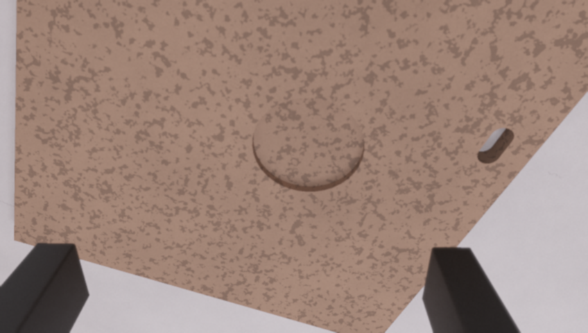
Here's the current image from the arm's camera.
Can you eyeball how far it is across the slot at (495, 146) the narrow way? about 0.3 inches
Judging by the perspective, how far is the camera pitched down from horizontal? about 54°
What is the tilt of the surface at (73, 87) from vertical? about 90°
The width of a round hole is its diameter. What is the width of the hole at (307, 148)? about 1.7 inches
